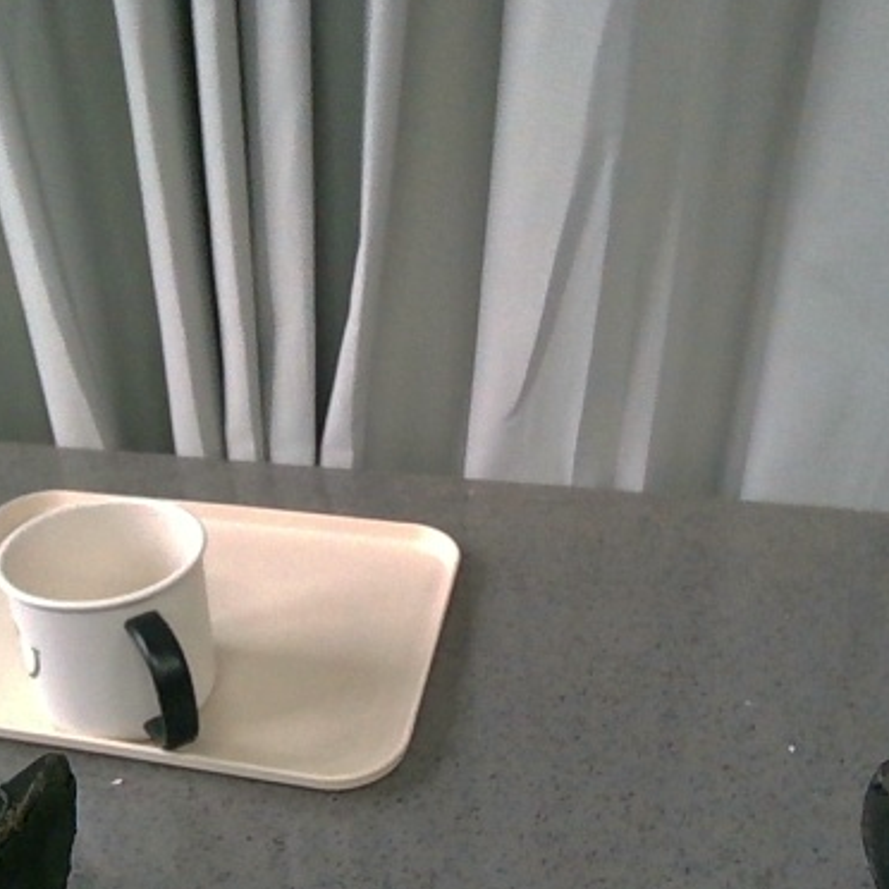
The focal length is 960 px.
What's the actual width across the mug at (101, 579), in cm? 8.2 centimetres.
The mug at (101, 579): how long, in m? 0.115 metres.
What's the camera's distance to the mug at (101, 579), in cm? 48.3 centimetres.
